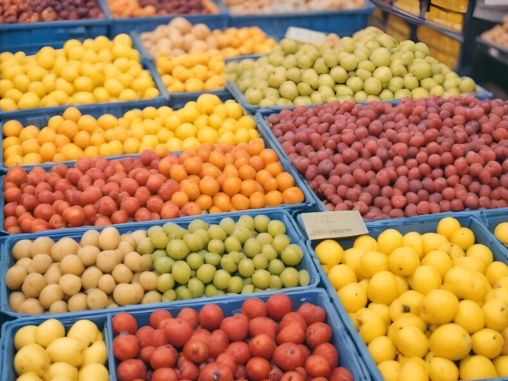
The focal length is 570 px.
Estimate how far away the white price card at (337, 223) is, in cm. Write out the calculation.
Endpoints: (304, 227), (364, 222)
Real size ≈ 24.7 cm
Apparent size = √((364 - 304)² + (227 - 222)²) = 60 px
Distance from the camera = focal length · real size / apparent size = 570 · 24.7 / 60 = 234.7 cm
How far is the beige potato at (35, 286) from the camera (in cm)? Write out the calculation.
Endpoints: (35, 272), (35, 298)
Real size ≈ 9.0 cm
Apparent size = 298 - 272 = 26 px
Distance from the camera = focal length · real size / apparent size = 570 · 9.0 / 26 = 197.3 cm
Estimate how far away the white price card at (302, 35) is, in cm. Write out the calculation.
Endpoints: (286, 31), (324, 39)
Real size ≈ 26.0 cm
Apparent size = √((324 - 286)² + (39 - 31)²) = 39 px
Distance from the camera = focal length · real size / apparent size = 570 · 26.0 / 39 = 380.0 cm
